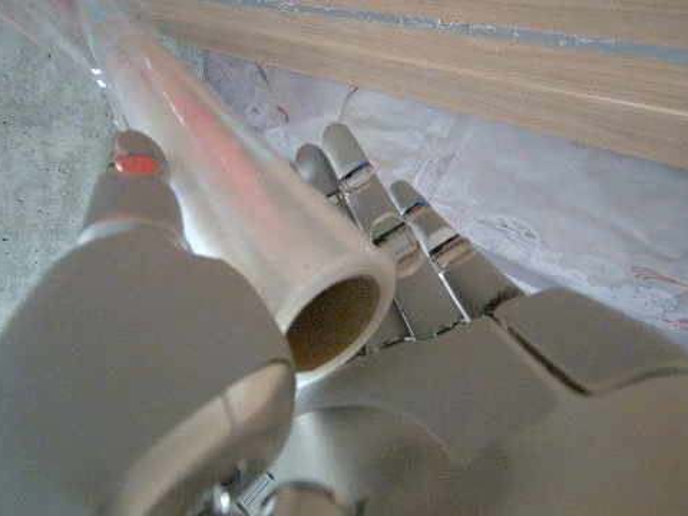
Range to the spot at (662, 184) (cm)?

42.8 centimeters

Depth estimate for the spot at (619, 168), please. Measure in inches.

17.7 inches

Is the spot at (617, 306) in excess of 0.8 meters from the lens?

no

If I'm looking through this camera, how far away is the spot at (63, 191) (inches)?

33.0 inches

